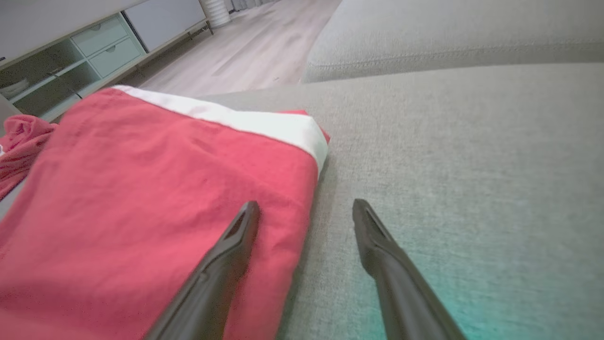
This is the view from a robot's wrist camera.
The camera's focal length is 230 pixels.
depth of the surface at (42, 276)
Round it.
roughly 3 in

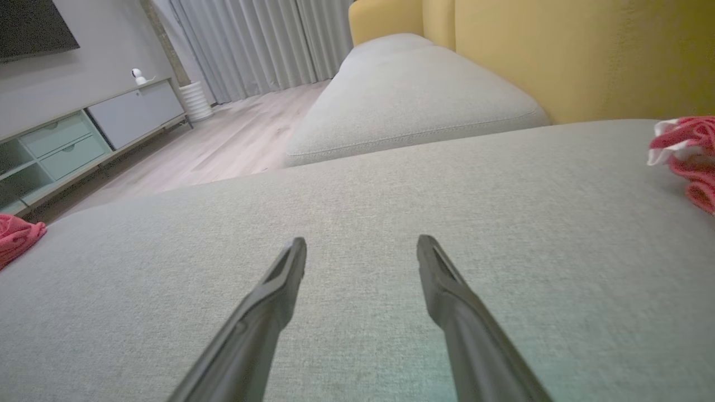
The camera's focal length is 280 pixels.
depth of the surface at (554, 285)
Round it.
roughly 6 in

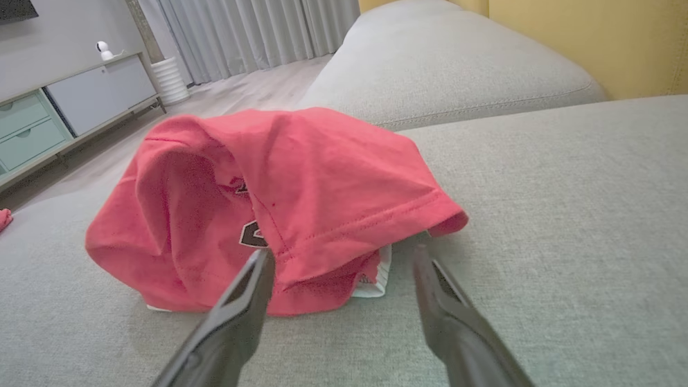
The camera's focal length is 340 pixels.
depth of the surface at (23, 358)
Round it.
roughly 8 in

